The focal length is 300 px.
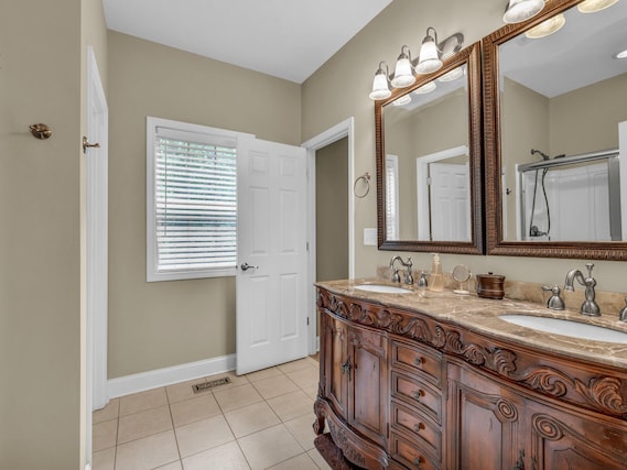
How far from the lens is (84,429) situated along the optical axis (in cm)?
141

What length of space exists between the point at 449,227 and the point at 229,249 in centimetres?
193

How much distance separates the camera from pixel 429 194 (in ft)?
5.99

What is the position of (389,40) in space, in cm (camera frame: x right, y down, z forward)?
(52, -134, 207)

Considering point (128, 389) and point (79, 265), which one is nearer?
point (79, 265)

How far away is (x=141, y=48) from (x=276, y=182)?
4.95 ft

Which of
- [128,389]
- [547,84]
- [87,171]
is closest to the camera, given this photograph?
[547,84]

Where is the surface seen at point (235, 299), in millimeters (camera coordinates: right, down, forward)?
(-741, 615, 2836)

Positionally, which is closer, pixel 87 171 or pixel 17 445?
pixel 17 445

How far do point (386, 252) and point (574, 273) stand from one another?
1099 mm

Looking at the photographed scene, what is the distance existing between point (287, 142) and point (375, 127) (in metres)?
1.21

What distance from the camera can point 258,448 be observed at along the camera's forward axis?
5.74ft

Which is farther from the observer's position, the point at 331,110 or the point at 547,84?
the point at 331,110

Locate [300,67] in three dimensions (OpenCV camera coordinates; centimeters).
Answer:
(-13, -160, 287)

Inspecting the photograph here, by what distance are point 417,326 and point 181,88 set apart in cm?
265

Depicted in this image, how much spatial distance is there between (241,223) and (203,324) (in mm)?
966

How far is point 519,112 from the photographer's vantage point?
4.60 feet

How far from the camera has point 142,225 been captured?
95.7 inches

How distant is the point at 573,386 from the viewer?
0.74 meters

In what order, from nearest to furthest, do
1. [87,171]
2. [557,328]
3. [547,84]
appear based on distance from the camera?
[557,328] → [547,84] → [87,171]

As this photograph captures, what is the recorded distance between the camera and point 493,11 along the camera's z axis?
148 centimetres

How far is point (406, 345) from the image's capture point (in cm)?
124

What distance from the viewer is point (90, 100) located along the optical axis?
5.02 feet
